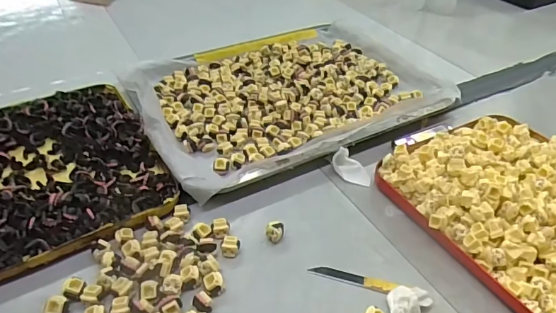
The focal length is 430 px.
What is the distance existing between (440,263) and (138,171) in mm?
294

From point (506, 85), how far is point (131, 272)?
0.53m

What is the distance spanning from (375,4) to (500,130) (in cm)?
47.8

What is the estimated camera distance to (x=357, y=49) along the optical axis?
0.63 m

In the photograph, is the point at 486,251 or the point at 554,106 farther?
the point at 554,106

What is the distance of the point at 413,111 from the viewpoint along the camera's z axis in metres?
0.50

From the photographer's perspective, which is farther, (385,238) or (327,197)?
(327,197)

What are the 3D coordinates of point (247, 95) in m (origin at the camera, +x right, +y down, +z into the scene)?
(-0.038, -0.074, 0.526)

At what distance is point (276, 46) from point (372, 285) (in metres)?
0.38

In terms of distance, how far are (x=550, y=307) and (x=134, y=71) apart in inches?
19.44

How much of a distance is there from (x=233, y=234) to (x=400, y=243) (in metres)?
0.15

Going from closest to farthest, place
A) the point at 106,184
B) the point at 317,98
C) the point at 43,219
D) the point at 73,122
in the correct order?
the point at 43,219
the point at 106,184
the point at 73,122
the point at 317,98

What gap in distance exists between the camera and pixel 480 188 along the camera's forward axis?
0.38 metres

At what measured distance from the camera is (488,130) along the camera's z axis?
463 millimetres

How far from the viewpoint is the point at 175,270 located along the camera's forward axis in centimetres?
34.2

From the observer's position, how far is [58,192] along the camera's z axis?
0.39 metres

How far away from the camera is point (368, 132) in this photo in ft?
1.50

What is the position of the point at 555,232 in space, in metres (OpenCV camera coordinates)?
(0.228, 0.063, 0.353)

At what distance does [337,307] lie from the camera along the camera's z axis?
326 millimetres

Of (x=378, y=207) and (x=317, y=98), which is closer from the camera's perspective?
(x=378, y=207)

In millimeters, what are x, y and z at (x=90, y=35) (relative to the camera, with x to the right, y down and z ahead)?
(-295, -190, 677)

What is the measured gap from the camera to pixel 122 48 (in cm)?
65.1

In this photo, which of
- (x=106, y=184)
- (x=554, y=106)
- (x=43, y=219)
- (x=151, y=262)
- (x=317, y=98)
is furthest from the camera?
(x=554, y=106)
